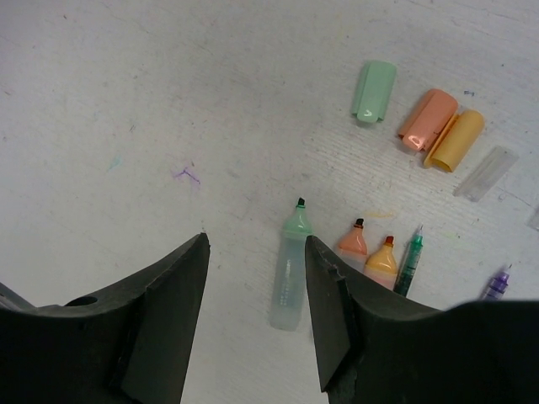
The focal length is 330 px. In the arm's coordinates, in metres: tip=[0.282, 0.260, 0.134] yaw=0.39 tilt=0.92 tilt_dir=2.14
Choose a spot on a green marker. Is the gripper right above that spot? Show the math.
Green marker: pixel (407, 273)
Going straight down, the gripper lands at: (295, 229)
Error right in the image ≈ 0.083 m
Error up in the image ≈ -0.030 m
Image right, in the arm's axes = (cos(yaw), sin(yaw)) = (cos(0.39), sin(0.39)) = (0.925, 0.380)
Image up, in the arm's axes = (-sin(yaw), cos(yaw)) = (-0.380, 0.925)
Move = error right × image right + error up × image up = 0.083 × (0.925, 0.380) + (-0.030) × (-0.380, 0.925) = (0.088, 0.004) m
Target = tip + move = (0.282, 0.260) + (0.088, 0.004) = (0.370, 0.264) m
Distance to move = √(0.088² + 0.004²) = 0.088 m
Lined up (within 0.02 m)? 0.088 ≥ 0.02, so no
